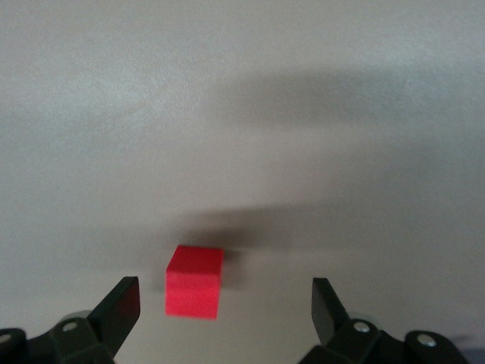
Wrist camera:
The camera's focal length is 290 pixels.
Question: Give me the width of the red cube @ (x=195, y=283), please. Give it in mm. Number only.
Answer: 34

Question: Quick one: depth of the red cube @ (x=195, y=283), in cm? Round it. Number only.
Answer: 18

